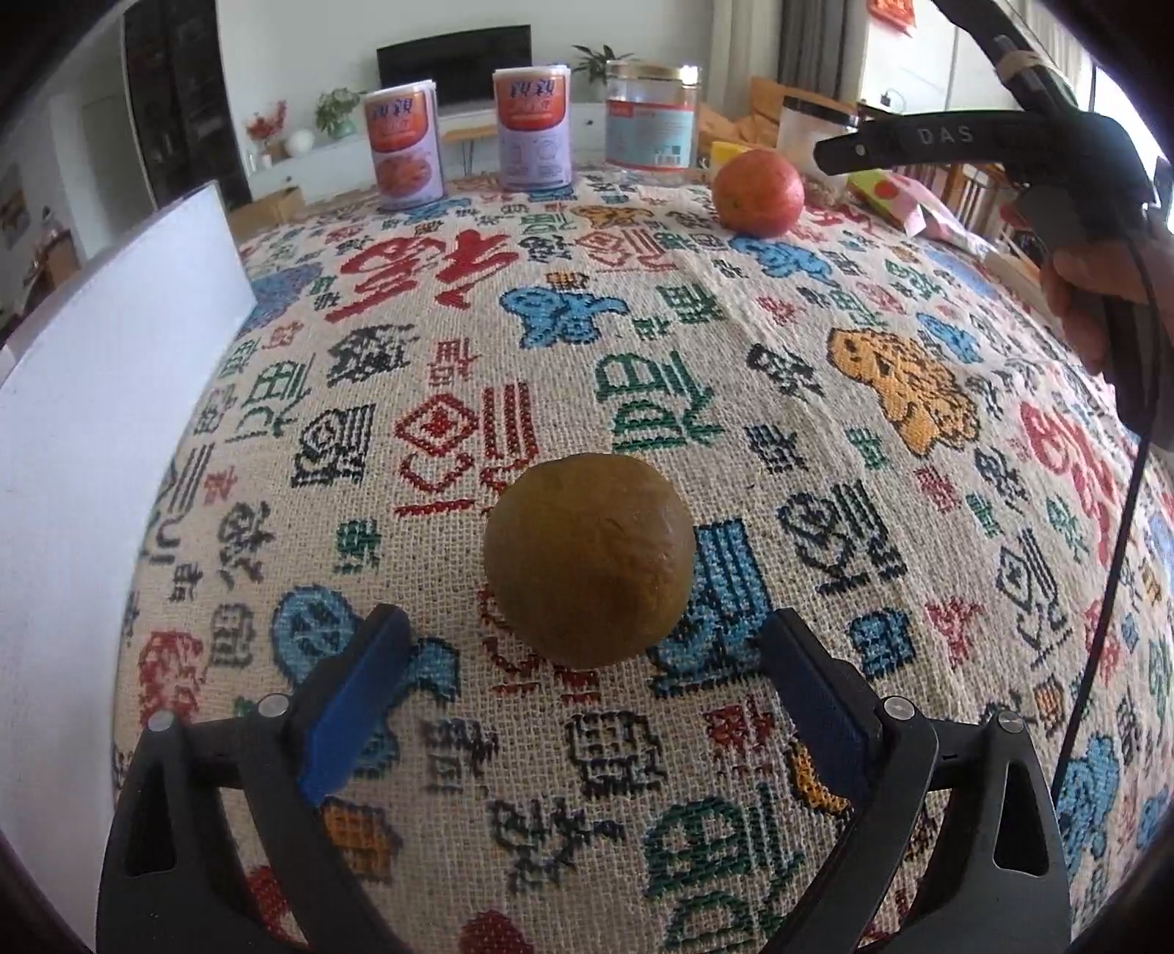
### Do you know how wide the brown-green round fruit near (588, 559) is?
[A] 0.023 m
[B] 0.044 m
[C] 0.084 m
B

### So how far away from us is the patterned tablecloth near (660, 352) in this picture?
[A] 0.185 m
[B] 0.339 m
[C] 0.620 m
A

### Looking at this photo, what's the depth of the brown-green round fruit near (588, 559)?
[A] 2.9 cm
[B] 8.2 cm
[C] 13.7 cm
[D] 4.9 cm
B

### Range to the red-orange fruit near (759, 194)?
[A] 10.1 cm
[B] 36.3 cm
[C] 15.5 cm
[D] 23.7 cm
D

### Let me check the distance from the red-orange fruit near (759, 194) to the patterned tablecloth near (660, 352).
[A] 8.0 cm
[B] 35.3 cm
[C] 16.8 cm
C

